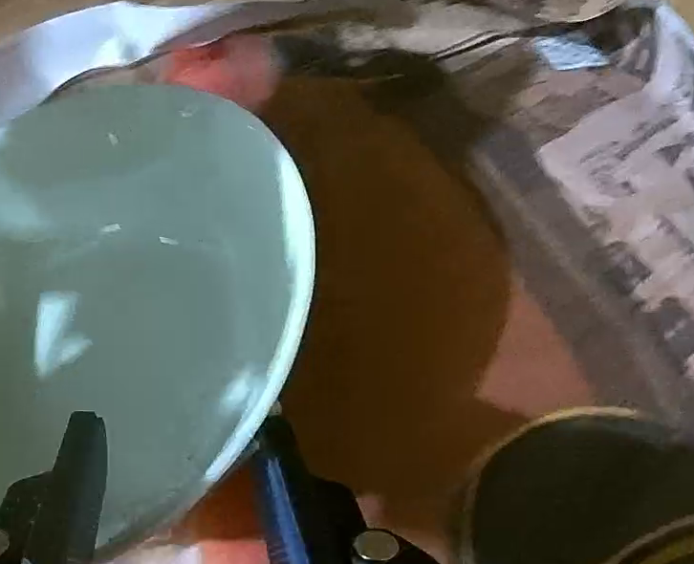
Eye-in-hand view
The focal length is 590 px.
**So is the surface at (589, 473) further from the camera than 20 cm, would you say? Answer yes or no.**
No

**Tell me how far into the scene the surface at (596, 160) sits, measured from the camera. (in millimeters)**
It's 192 mm away.

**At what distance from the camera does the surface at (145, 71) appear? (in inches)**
Looks like 10.2 in.

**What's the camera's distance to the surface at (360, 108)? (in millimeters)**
Somewhere near 230 mm.

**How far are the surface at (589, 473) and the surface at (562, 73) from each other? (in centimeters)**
Roughly 16.4 cm.

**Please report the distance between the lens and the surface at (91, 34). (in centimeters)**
23.8 cm or so.

